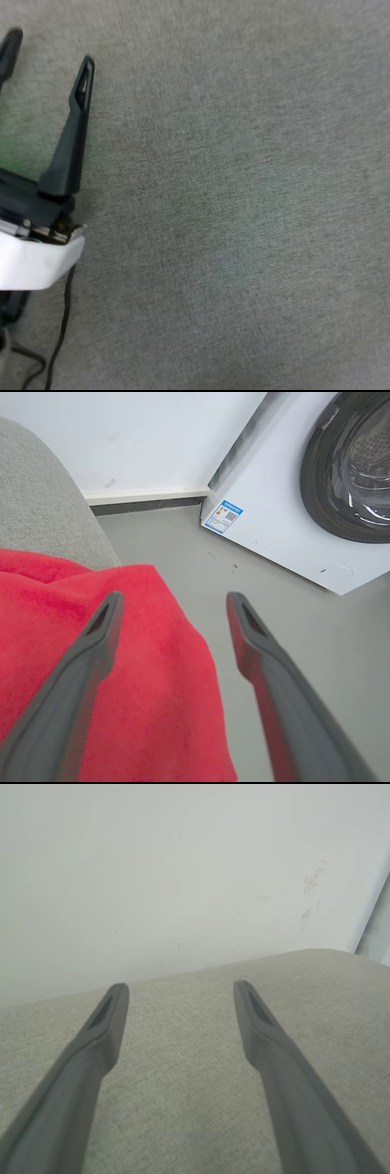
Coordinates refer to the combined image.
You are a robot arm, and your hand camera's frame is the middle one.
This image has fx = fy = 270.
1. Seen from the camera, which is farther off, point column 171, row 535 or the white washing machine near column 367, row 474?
point column 171, row 535
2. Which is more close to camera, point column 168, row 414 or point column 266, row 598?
point column 168, row 414
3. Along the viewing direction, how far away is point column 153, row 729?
around 127 mm
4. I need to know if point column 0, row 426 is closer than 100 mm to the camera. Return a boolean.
false
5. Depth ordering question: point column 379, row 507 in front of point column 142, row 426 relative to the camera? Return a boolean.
false
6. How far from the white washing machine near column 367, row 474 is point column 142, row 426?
around 516 mm
